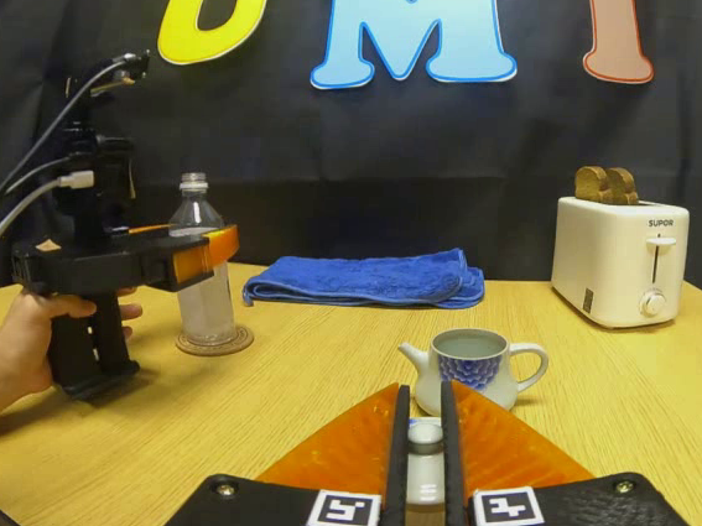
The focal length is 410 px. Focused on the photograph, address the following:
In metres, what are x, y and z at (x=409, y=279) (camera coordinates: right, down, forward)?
(0.086, 0.028, 0.588)

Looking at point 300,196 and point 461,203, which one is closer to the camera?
point 461,203

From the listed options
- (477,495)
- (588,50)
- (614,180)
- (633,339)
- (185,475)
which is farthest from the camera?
(588,50)

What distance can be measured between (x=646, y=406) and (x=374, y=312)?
0.367 metres

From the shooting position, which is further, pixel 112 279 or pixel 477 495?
pixel 112 279

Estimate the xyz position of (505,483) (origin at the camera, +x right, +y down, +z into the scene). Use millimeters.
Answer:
(34, 63, 78)

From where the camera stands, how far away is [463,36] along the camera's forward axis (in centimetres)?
54.2

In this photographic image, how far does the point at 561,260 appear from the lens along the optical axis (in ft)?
1.759

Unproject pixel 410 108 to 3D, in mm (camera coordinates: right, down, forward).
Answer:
(92, -288, 600)

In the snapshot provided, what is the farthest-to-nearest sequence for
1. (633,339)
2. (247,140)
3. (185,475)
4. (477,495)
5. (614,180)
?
(247,140), (614,180), (633,339), (185,475), (477,495)

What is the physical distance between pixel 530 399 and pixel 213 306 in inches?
12.56

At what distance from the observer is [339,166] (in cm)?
66.2

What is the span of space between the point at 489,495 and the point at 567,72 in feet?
2.280

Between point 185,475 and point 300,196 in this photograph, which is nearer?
point 185,475

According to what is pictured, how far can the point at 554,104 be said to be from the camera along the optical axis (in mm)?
540

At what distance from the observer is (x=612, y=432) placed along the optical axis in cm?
22.3

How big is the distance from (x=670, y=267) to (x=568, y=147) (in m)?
0.310

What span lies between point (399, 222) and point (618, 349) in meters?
0.424

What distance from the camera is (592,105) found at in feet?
1.720

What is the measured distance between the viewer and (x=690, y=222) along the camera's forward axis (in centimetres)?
52.2

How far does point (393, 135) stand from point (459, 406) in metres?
0.578

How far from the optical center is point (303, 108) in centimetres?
64.5

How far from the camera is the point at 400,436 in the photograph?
0.110m
